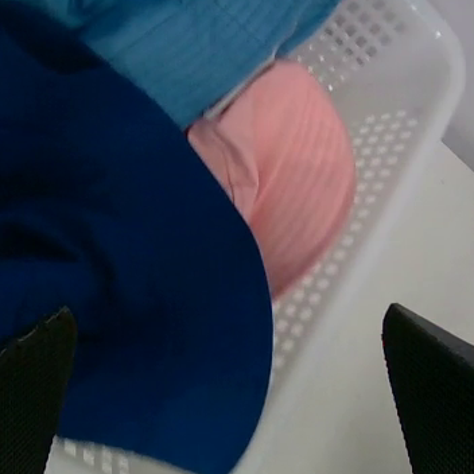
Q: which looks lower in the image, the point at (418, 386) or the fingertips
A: the point at (418, 386)
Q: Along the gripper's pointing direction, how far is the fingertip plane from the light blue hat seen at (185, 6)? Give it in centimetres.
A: ~19.7 cm
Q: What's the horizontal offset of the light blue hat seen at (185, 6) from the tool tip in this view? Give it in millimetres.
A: 23 mm to the left
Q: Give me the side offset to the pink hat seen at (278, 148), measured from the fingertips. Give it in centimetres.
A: 2.9 cm to the right
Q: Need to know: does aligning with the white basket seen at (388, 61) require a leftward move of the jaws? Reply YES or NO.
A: NO
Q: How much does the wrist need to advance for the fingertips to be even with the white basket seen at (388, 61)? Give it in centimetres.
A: ~24.5 cm
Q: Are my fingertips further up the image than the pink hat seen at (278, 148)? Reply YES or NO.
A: NO
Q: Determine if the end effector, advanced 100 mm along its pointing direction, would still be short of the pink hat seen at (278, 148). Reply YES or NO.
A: YES
